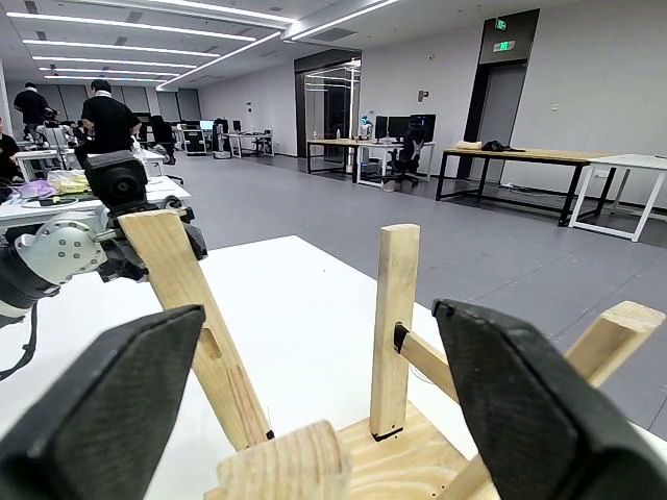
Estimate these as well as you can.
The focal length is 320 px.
What is the true 3D distance from pixel column 399, row 284 to pixel column 163, row 258 (centimetres)? -> 18.2
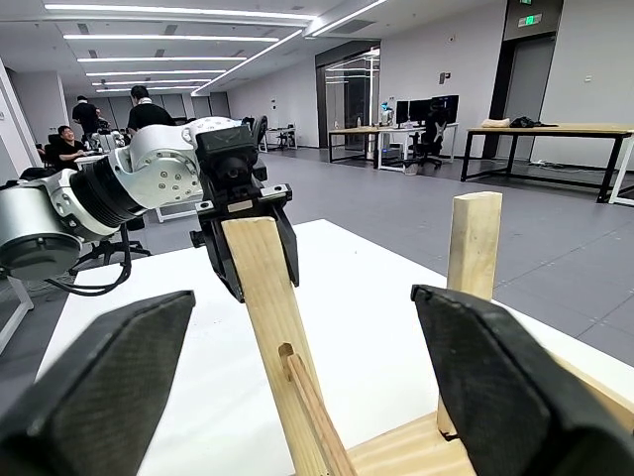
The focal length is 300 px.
What is the true 3D distance from pixel column 401, row 374 to pixel column 241, row 203 (centimetres)? -> 25.6
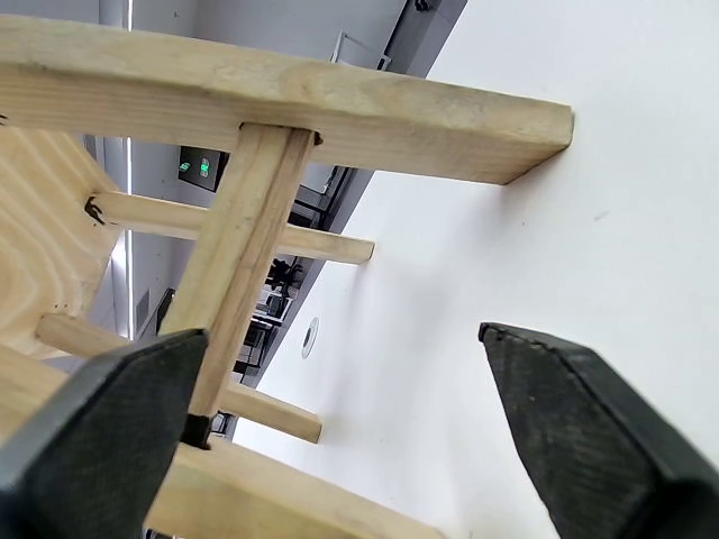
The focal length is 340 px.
What is the true 3D distance from pixel column 43, row 122 to pixel column 284, row 503 (centimetres)? -> 17.7
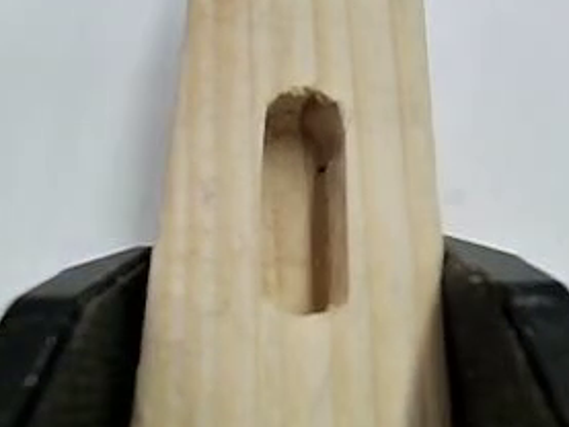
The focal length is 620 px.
What is the true 3D distance from pixel column 58, row 202 to pixel column 177, row 237 (centimetres)? -> 8.4
